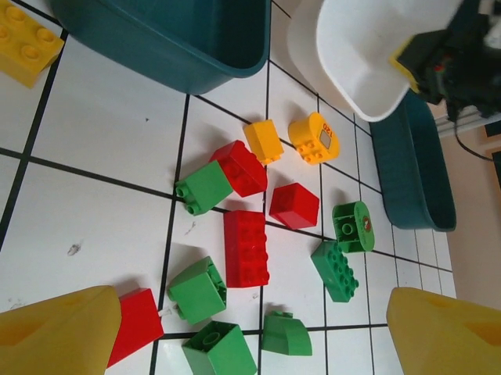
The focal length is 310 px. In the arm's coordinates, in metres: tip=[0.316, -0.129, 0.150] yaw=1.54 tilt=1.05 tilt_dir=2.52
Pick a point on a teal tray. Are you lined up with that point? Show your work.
Teal tray: pixel (181, 47)
Where the gripper would land if lowered straight down: (93, 299)
Offset right in the image ≈ 0.004 m
Offset up in the image ≈ 0.150 m
Image right, in the arm's axes = (cos(yaw), sin(yaw)) = (cos(1.54), sin(1.54)) = (0.031, 1.000)
Image up, in the arm's axes = (-sin(yaw), cos(yaw)) = (-1.000, 0.031)
Move = offset right × image right + offset up × image up = 0.004 × (0.031, 1.000) + 0.150 × (-1.000, 0.031) = (-0.150, 0.009) m
Target = tip + move = (0.316, -0.129) + (-0.150, 0.009) = (0.166, -0.120) m
Length of the move = √((-0.150)² + 0.009²) = 0.150 m
Lined up (within 0.02 m)? 0.150 ≥ 0.02, so no
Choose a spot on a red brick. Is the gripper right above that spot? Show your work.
Red brick: pixel (142, 323)
Where the gripper would land if lowered straight down: (93, 299)
Offset right in the image ≈ 0.026 m
Offset up in the image ≈ -0.014 m
Image right, in the arm's axes = (cos(yaw), sin(yaw)) = (cos(1.54), sin(1.54)) = (0.031, 1.000)
Image up, in the arm's axes = (-sin(yaw), cos(yaw)) = (-1.000, 0.031)
Move = offset right × image right + offset up × image up = 0.026 × (0.031, 1.000) + (-0.014) × (-1.000, 0.031) = (0.015, 0.026) m
Target = tip + move = (0.316, -0.129) + (0.015, 0.026) = (0.331, -0.103) m
Length of the move = √(0.015² + 0.026²) = 0.030 m
Lined up (within 0.02 m)? 0.030 ≥ 0.02, so no
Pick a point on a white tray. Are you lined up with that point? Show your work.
White tray: pixel (368, 70)
Where the gripper would land if lowered straight down: (93, 299)
Offset right in the image ≈ 0.264 m
Offset up in the image ≈ 0.280 m
Image right, in the arm's axes = (cos(yaw), sin(yaw)) = (cos(1.54), sin(1.54)) = (0.031, 1.000)
Image up, in the arm's axes = (-sin(yaw), cos(yaw)) = (-1.000, 0.031)
Move = offset right × image right + offset up × image up = 0.264 × (0.031, 1.000) + 0.280 × (-1.000, 0.031) = (-0.272, 0.273) m
Target = tip + move = (0.316, -0.129) + (-0.272, 0.273) = (0.044, 0.144) m
Length of the move = √((-0.272)² + 0.273²) = 0.385 m
Lined up (within 0.02 m)? 0.385 ≥ 0.02, so no
